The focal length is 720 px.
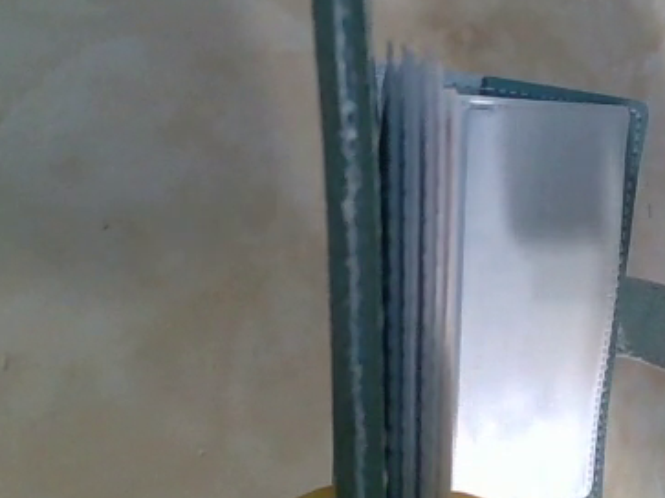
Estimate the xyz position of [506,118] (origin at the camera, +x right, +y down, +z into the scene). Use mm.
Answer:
(31, -23, 127)

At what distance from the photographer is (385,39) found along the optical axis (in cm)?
19.3

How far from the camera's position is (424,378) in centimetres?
6.0

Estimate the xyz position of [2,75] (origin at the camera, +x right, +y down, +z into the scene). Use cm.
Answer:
(-5.7, -3.0, 12.9)

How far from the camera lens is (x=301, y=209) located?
0.168m

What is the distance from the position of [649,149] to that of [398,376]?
0.884 ft

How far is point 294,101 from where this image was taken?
17.0 centimetres

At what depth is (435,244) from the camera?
6.1 cm

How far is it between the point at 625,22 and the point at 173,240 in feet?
0.744

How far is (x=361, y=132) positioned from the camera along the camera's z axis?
0.054m

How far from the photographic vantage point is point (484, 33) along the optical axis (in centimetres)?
22.3

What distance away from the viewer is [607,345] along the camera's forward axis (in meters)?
0.157

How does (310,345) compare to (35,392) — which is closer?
(35,392)

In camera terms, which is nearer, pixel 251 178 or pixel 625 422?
pixel 251 178

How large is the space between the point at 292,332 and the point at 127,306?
3.9 cm

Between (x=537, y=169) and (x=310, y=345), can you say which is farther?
(x=310, y=345)

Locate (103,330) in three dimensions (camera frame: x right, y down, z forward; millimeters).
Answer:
(-42, 15, 135)

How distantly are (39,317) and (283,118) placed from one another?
0.070 m

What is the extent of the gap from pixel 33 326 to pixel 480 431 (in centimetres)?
8.3

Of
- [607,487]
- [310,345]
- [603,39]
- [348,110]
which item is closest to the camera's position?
[348,110]

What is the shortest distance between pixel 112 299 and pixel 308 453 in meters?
0.057

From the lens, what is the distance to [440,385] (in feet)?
0.203

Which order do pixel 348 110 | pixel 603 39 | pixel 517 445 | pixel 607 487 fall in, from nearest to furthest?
pixel 348 110 < pixel 517 445 < pixel 607 487 < pixel 603 39
